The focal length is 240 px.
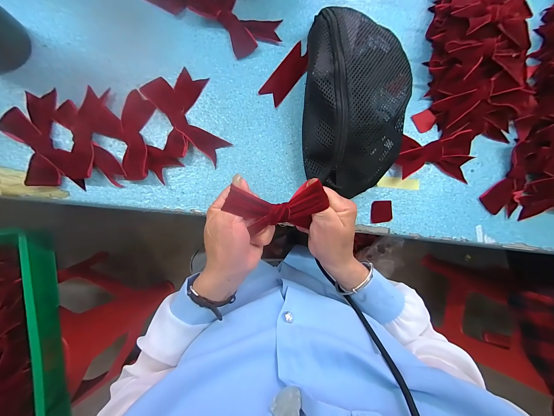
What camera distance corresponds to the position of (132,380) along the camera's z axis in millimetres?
265

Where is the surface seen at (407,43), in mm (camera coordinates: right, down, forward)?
(224, -283, 407)

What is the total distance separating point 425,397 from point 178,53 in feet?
1.68

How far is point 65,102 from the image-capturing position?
0.35 metres

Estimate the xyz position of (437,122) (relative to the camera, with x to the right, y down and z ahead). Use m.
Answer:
(0.266, -0.143, 0.394)

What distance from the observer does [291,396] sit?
7.49 inches

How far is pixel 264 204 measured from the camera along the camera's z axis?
0.862ft

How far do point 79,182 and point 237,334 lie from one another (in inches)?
12.18

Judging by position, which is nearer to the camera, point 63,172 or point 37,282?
point 63,172

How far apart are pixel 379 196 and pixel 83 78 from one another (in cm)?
48.5

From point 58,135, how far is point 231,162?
0.25 meters

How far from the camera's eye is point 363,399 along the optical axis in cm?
19.7

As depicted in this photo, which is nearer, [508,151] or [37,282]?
[508,151]

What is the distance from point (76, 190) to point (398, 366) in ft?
1.47

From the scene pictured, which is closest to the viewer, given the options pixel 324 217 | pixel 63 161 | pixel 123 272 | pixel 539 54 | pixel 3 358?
pixel 324 217

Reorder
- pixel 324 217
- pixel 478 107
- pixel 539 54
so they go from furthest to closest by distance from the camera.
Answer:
pixel 539 54
pixel 478 107
pixel 324 217

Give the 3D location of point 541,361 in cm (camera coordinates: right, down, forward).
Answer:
(66.4, 38.4, 59.5)

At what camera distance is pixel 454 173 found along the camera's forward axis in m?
0.39

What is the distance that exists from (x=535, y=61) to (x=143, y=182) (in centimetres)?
69.3

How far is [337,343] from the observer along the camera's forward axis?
228 mm

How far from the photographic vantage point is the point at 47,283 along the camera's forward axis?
0.51 m

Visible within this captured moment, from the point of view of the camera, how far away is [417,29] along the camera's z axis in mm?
406

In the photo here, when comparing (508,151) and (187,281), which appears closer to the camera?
(187,281)
